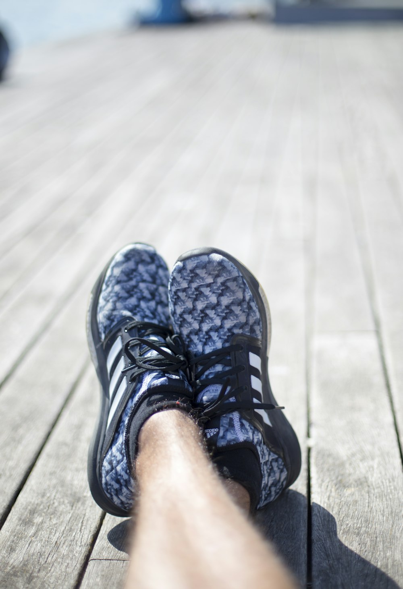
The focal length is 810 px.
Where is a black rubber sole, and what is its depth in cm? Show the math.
Pixel: (104, 402)
Edges: (104, 510), (111, 257)
Size in the image = √((111 - 104)² + (510 - 257)²) = 253 px
Real size ≈ 24.1 cm
Depth = focal length · real size / size in the image = 810 · 24.1 / 253 = 77.2 cm
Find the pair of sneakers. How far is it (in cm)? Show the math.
Pixel: (186, 370)
Edges: (139, 243), (252, 507)
Size in the image = √((252 - 139)² + (507 - 243)²) = 287 px
Real size ≈ 27.7 cm
Depth = focal length · real size / size in the image = 810 · 27.7 / 287 = 78.2 cm
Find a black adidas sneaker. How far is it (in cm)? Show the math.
Pixel: (129, 366)
Edges: (118, 514), (141, 245)
Size in the image = √((141 - 118)² + (514 - 245)²) = 270 px
Real size ≈ 26.3 cm
Depth = focal length · real size / size in the image = 810 · 26.3 / 270 = 78.9 cm
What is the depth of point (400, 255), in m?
1.17
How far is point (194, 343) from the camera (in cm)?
81.4
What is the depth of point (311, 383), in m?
0.90
